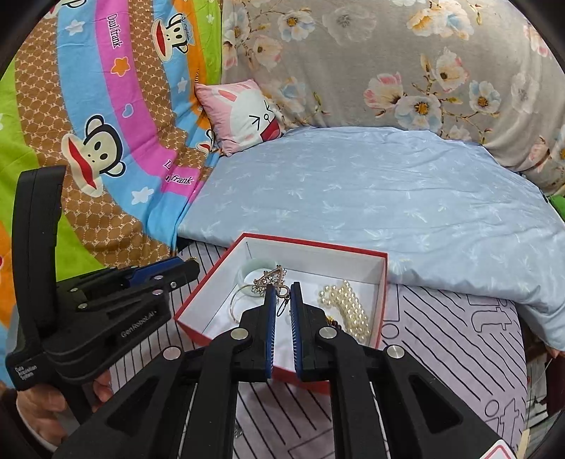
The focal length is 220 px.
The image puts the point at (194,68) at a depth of 616 mm.
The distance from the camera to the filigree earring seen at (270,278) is 337 mm.
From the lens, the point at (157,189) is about 493 mm away.
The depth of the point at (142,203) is 449 mm.
